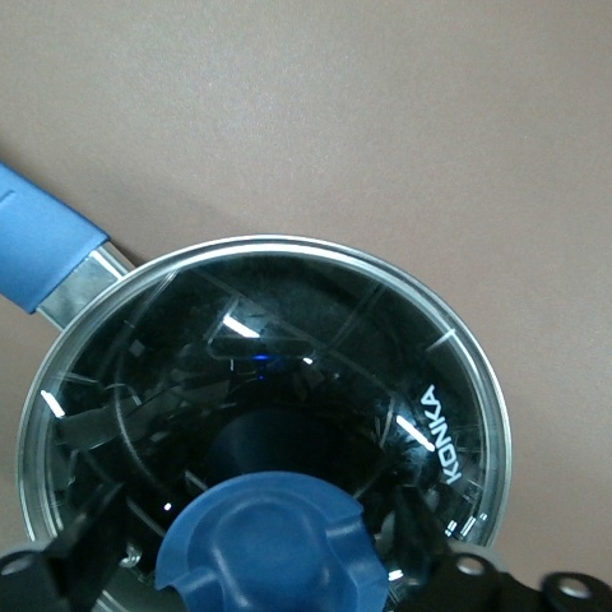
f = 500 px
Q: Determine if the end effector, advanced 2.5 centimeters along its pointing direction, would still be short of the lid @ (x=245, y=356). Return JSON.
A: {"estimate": false}
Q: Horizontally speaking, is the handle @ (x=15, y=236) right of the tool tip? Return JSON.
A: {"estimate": false}
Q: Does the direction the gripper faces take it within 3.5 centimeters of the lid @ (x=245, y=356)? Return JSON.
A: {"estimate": false}
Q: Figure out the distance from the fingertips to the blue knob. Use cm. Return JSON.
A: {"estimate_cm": 3.8}
